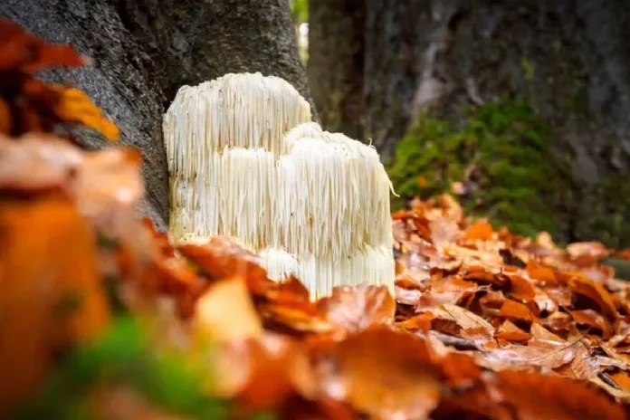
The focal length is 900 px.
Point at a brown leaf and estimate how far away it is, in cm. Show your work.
Pixel: (532, 355)
Endpoints: (483, 357), (576, 351)
Apparent span = √((576 − 483)² + (357 − 351)²) = 93 px
Real span ≈ 8.5 cm
Distance from the camera = focal length × real span ÷ apparent span = 900 × 8.5 ÷ 93 = 82.3 cm
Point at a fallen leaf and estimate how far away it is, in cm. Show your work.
Pixel: (358, 307)
Endpoints: (319, 308), (395, 305)
Apparent span = √((395 − 319)² + (308 − 305)²) = 76 px
Real span ≈ 6.0 cm
Distance from the camera = focal length × real span ÷ apparent span = 900 × 6.0 ÷ 76 = 71.1 cm
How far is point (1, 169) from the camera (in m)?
0.514
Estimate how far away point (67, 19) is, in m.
0.777
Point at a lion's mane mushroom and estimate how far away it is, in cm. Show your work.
Pixel: (277, 184)
Endpoints: (170, 106), (393, 269)
Apparent span = √((393 − 170)² + (269 − 106)²) = 276 px
Real span ≈ 26.2 cm
Distance from the camera = focal length × real span ÷ apparent span = 900 × 26.2 ÷ 276 = 85.4 cm
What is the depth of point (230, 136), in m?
0.863
